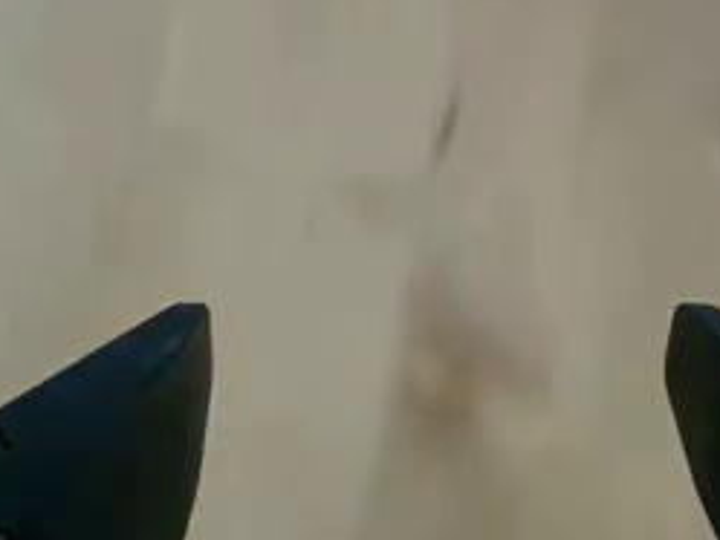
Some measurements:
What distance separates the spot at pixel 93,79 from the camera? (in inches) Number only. 12.3
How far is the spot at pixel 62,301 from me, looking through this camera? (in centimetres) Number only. 29.3
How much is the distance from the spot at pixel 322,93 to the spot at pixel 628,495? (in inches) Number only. 6.1
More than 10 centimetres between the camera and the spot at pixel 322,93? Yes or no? yes
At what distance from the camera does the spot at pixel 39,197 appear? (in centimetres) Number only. 30.2
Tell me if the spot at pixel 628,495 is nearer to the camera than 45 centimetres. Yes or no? yes
